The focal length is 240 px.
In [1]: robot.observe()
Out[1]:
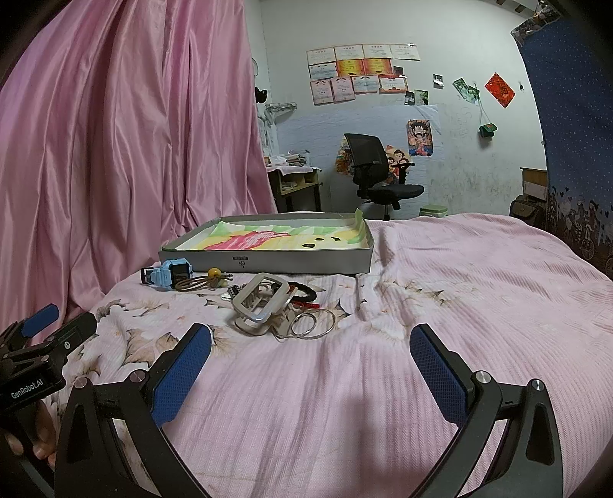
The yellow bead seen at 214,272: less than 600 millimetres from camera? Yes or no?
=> Yes.
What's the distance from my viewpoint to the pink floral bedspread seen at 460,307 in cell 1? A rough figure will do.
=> 197 millimetres.
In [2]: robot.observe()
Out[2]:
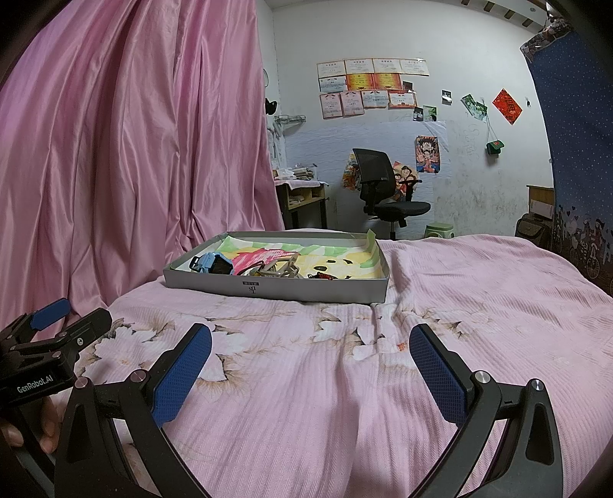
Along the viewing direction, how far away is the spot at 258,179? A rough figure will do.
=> 1140 millimetres.
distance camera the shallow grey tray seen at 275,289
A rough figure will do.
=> 304 millimetres.
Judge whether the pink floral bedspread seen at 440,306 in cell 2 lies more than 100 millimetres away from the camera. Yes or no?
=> Yes.
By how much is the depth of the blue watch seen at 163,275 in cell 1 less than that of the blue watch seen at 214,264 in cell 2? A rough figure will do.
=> 69 millimetres.
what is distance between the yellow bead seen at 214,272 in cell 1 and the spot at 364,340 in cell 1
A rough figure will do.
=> 195 millimetres.
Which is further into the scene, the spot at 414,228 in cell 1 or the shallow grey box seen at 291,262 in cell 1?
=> The spot at 414,228 in cell 1.
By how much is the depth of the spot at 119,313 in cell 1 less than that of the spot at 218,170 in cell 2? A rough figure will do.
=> 856 millimetres.
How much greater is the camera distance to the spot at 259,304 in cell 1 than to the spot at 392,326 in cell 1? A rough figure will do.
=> 45 millimetres.
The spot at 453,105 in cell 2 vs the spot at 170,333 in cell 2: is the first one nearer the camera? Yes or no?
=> No.
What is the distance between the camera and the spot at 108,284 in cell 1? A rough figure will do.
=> 442 millimetres.
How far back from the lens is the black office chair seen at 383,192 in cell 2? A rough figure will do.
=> 1862 millimetres.
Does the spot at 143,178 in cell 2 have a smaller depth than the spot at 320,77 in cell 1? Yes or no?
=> Yes.
